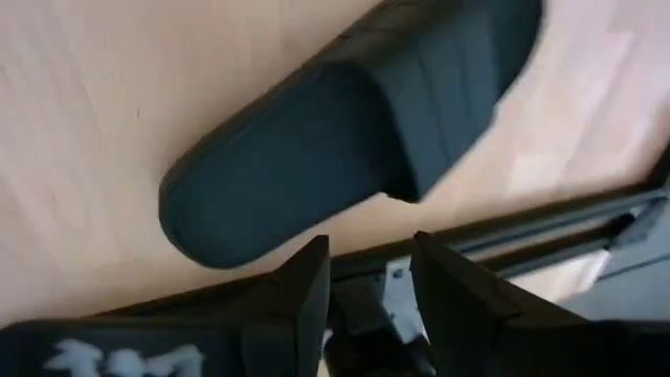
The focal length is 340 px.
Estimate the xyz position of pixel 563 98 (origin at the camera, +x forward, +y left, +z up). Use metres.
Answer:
(0.293, -0.199, 0.080)

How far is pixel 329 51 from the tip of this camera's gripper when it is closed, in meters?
0.13

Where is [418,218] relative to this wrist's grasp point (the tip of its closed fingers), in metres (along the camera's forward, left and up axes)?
(0.193, -0.063, -0.006)

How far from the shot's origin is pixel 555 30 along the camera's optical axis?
25.0cm

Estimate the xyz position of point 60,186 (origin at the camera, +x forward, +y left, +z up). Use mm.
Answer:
(186, 154, 2)

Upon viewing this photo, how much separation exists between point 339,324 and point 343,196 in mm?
87

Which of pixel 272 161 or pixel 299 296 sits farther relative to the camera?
pixel 272 161

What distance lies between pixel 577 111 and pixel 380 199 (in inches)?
8.07

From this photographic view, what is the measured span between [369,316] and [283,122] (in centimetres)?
14.3

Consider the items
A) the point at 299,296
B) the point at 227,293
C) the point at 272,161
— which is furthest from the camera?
the point at 227,293

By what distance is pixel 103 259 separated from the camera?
217mm

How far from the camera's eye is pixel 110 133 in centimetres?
18.1

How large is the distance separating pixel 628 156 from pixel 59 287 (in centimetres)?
54.2

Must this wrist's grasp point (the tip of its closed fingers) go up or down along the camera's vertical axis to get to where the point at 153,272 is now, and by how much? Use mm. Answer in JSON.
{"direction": "down", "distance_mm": 39}

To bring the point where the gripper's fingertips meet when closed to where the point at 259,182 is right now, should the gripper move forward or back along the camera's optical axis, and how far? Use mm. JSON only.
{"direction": "forward", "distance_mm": 99}

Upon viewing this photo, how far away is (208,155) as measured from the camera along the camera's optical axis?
0.619 ft

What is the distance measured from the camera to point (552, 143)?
320 mm

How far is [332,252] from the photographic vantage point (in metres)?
0.28

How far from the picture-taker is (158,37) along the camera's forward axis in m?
0.17

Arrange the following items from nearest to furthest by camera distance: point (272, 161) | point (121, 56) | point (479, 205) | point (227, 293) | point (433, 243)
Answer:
point (433, 243) → point (121, 56) → point (272, 161) → point (227, 293) → point (479, 205)

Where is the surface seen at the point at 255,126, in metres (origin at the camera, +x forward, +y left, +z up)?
(0.189, 0.045, 0.036)

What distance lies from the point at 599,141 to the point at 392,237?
243 mm

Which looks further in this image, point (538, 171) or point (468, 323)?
point (538, 171)

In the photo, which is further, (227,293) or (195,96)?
(227,293)

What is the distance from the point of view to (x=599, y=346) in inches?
1.49

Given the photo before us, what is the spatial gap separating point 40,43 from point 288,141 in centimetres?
12.3

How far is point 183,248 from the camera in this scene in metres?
0.21
